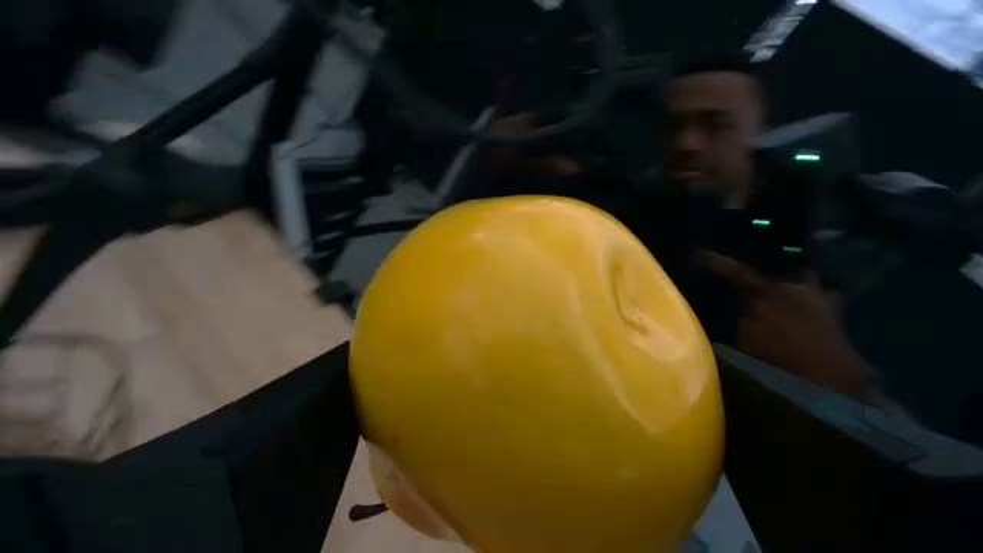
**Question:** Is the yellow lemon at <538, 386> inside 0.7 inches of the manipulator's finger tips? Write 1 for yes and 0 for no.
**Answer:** 0

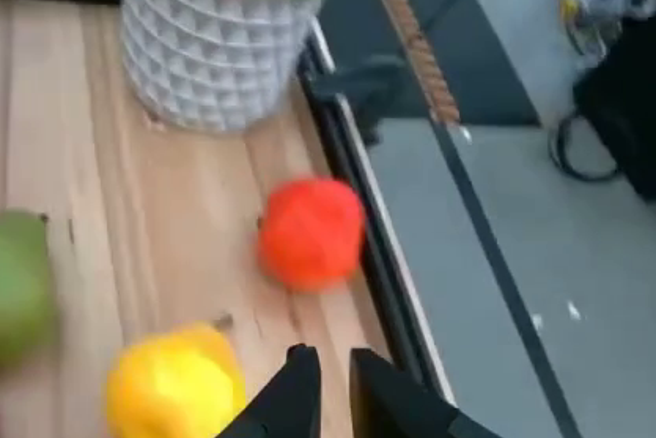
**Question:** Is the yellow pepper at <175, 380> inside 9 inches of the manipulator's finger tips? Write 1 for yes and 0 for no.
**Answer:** 1

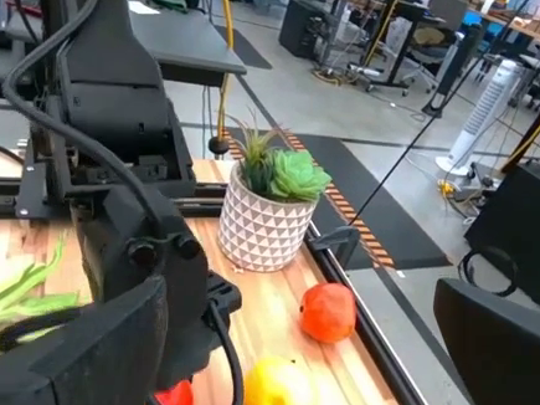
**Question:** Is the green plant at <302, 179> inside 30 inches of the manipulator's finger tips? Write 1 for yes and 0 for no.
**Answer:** 1

